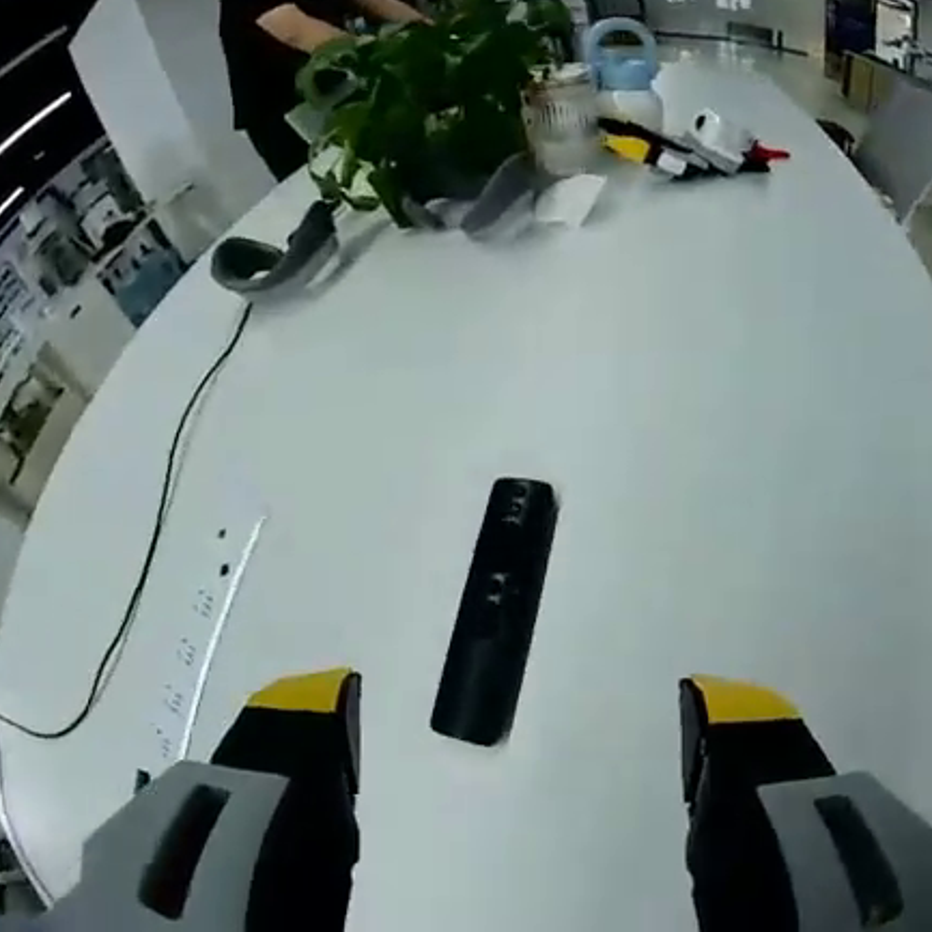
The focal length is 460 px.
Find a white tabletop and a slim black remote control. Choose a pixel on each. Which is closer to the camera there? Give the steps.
White tabletop: at (739, 438), depth ~ 26.7 cm
Slim black remote control: at (498, 608), depth ~ 22.8 cm
Comparison: 22.8 < 26.7
Closer to the camera: slim black remote control
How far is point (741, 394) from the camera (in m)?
0.285
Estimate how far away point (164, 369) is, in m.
0.476
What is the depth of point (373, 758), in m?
0.201
